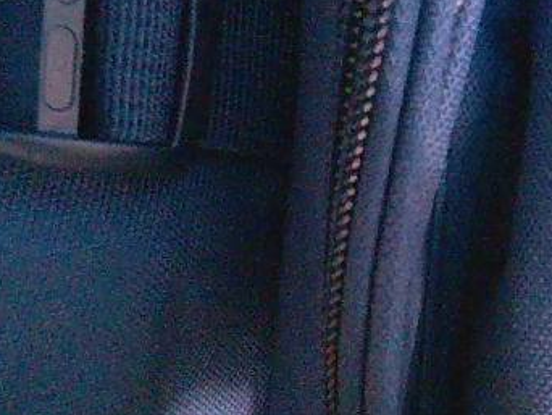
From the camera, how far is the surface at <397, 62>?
2.8 in
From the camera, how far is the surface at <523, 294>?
3.2 in
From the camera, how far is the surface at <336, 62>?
3.0 in
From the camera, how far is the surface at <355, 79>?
2.9 in
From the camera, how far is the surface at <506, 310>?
3.2 in
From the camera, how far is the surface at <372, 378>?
3.0 in
